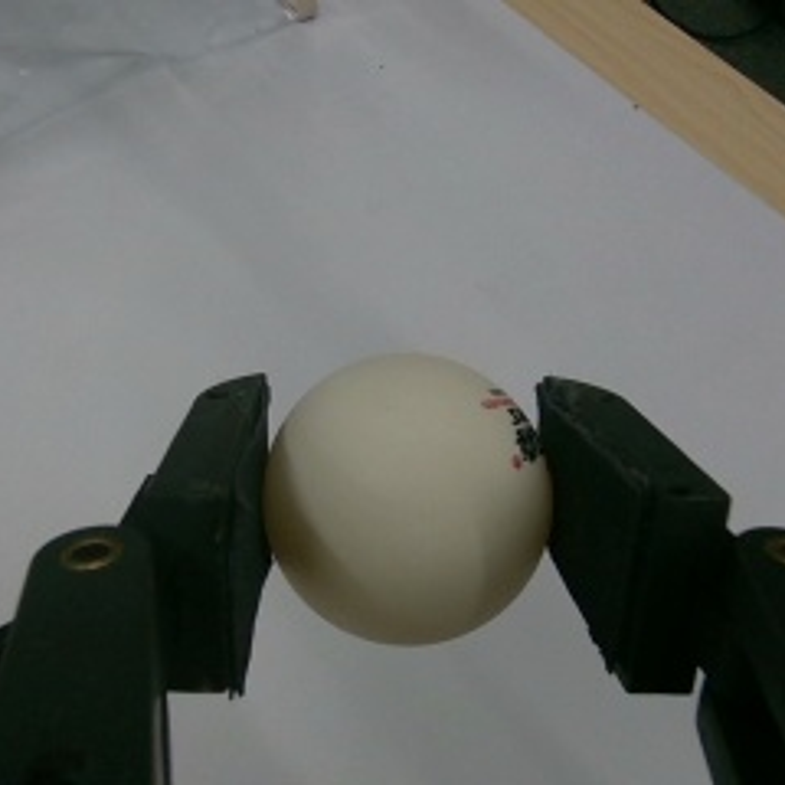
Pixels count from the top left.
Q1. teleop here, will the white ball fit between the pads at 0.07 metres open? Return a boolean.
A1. true

